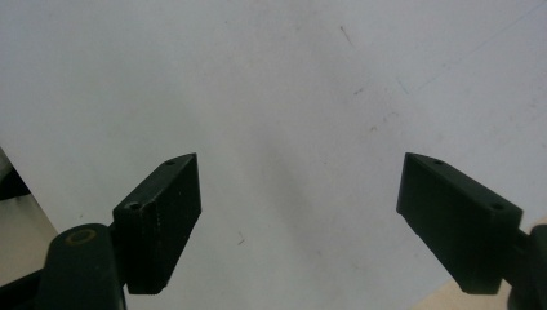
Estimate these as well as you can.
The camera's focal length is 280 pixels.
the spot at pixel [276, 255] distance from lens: 18.7cm.
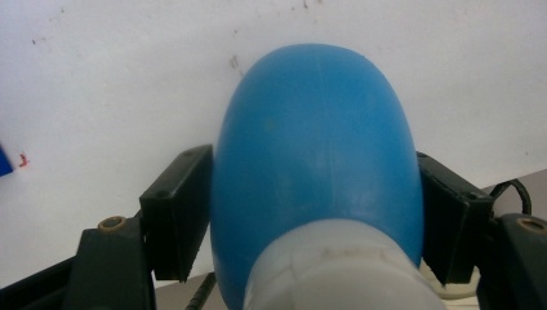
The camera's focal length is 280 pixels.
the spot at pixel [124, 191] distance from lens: 23.1cm.
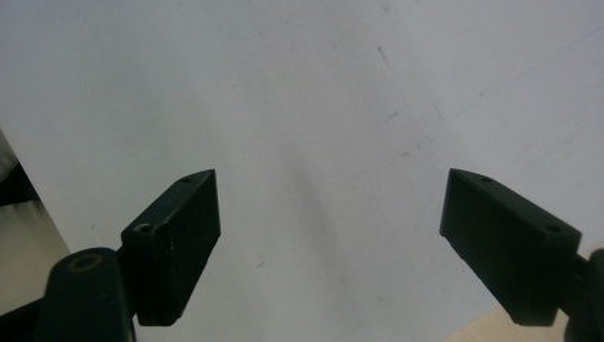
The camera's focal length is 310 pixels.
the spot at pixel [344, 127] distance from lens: 20.0cm.
